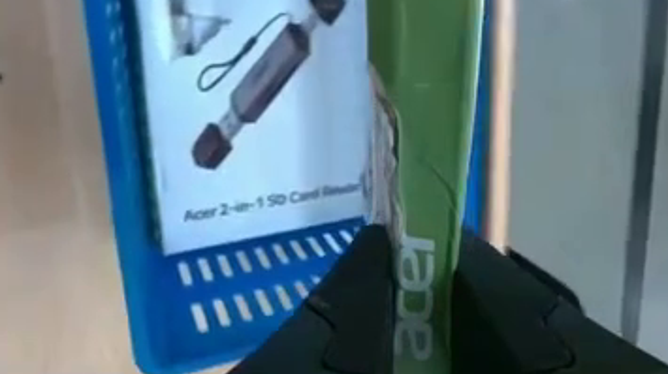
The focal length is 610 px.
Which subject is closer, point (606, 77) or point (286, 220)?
point (286, 220)

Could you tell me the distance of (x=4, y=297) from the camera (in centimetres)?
21.7

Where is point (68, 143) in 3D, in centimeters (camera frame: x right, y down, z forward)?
(-8.9, -1.5, 21.1)

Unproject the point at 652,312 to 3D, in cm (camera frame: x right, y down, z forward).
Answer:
(93.1, 36.8, 175.6)

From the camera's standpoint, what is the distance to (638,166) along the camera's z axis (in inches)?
62.01

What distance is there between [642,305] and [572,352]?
6.232 feet

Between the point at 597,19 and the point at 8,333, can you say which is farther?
the point at 597,19

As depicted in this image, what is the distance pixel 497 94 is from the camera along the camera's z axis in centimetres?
25.5

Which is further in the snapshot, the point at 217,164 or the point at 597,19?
the point at 597,19

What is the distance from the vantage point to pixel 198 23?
20.1cm

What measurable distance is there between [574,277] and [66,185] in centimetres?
156.6

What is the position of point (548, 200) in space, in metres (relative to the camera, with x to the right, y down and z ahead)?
(0.525, 0.031, 1.474)

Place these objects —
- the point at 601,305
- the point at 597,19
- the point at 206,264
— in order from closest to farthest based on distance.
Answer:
the point at 206,264
the point at 597,19
the point at 601,305

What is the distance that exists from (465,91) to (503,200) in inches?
8.30

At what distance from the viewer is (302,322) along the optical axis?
0.072 m

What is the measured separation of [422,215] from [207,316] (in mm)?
131

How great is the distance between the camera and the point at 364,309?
0.247 ft

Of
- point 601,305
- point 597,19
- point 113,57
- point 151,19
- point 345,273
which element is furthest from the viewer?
point 601,305

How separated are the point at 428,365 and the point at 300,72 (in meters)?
0.149

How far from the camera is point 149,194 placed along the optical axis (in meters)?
0.208

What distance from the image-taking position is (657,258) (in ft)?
5.581

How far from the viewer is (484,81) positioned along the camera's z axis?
9.68 inches

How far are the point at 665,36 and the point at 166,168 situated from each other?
5.271ft
